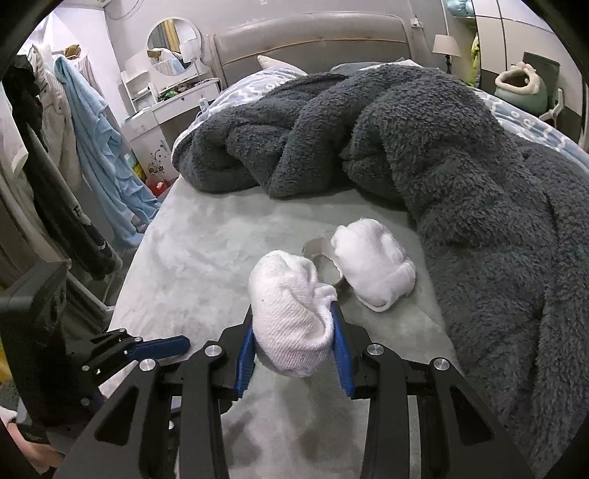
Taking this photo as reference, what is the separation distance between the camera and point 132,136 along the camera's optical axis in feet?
3.81

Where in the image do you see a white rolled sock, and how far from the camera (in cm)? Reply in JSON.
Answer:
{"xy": [287, 306], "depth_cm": 9.4}

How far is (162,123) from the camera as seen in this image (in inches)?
47.79

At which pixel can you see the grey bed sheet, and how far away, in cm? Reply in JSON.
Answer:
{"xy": [206, 243], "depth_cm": 27.6}

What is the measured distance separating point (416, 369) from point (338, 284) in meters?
0.12

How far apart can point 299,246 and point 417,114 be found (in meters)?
0.17

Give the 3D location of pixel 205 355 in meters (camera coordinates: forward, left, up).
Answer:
(0.071, 0.032, -0.039)

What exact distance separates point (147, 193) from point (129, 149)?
0.32 m

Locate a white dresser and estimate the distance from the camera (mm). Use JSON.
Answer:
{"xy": [166, 107], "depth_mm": 1120}

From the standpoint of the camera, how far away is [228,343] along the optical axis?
82mm

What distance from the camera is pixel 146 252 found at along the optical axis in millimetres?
306

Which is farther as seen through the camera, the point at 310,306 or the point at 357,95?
the point at 357,95

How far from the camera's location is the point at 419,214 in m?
0.18

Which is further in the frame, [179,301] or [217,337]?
[179,301]

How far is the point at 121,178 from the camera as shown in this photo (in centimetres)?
90.8

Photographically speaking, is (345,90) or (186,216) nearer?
(345,90)

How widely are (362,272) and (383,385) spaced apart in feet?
0.34

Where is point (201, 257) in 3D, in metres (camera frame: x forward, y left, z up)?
(0.258, 0.112, -0.011)

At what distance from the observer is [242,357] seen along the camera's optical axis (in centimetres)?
7.5

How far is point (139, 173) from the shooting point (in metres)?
1.32
